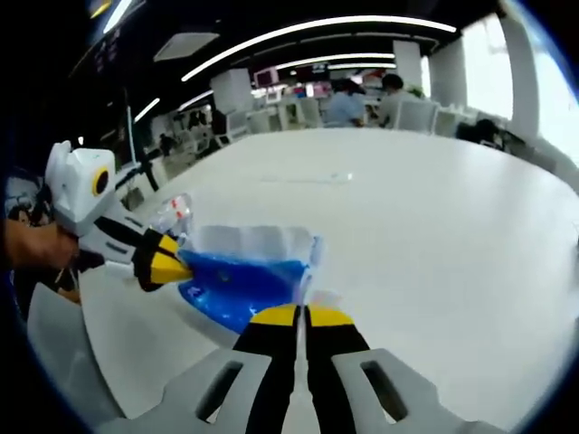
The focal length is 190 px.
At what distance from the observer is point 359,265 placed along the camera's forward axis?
0.227 m

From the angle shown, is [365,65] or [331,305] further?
[365,65]

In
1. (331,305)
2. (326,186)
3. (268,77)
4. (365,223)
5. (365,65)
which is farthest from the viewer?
(365,65)

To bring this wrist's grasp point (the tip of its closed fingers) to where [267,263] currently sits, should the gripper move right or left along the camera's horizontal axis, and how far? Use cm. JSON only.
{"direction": "left", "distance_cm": 3.4}

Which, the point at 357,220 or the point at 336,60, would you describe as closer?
the point at 357,220

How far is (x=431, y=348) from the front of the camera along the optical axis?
0.121m

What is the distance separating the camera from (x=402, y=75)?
136.09 inches

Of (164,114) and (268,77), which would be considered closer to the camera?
(268,77)

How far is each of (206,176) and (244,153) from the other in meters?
0.216

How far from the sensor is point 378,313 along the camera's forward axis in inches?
6.76

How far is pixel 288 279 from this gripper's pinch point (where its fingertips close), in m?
0.023

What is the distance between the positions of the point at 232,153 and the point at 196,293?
77.8 cm

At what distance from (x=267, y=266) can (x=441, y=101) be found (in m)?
5.694

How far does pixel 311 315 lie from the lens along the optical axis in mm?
92

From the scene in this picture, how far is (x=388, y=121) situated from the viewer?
4.785 feet

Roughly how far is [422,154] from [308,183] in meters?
0.394

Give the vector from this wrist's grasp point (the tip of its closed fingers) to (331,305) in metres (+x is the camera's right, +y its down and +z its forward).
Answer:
(0.025, 0.037, 0.064)

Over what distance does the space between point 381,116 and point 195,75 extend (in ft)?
18.777

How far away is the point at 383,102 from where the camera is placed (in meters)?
1.470

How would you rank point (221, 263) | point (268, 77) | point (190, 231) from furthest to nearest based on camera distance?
point (268, 77)
point (190, 231)
point (221, 263)

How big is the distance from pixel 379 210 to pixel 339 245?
10.7 cm

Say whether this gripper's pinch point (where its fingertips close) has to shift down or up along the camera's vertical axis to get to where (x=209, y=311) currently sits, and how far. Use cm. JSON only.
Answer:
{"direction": "down", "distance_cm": 2.5}

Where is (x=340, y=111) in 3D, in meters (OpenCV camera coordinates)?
(0.500, -1.274, 1.966)

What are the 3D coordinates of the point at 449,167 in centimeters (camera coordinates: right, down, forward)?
(42.1, -14.5, 39.9)

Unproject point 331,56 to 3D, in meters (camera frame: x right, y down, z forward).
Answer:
(0.953, -4.665, 3.933)

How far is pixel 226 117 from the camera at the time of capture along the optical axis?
2.766 m

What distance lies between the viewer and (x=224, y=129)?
9.422 feet
